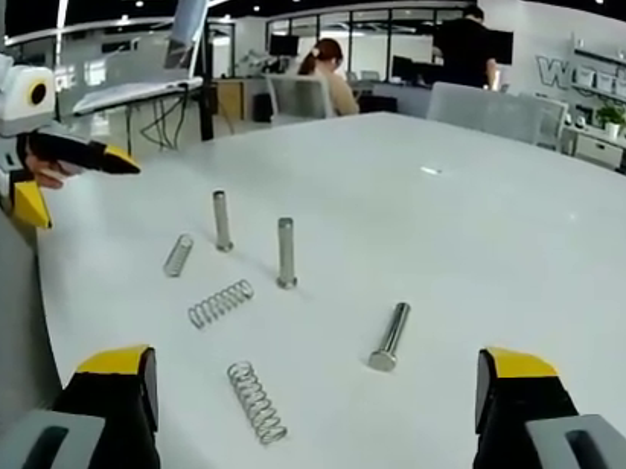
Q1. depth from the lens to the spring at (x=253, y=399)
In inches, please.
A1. 6.5

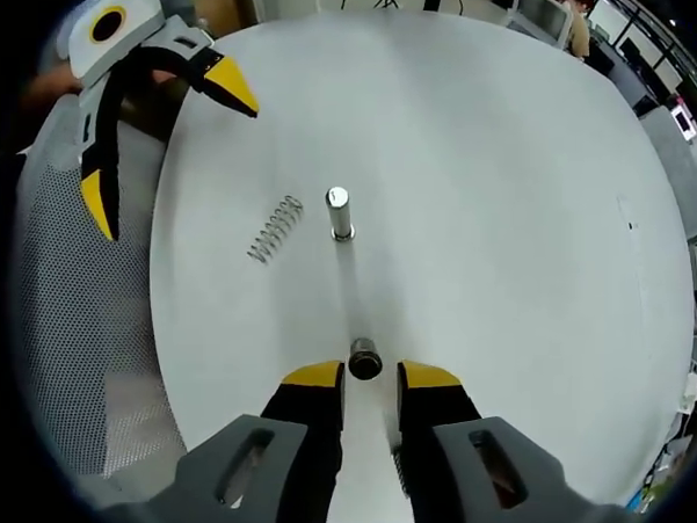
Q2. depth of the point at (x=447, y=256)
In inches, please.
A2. 6.6

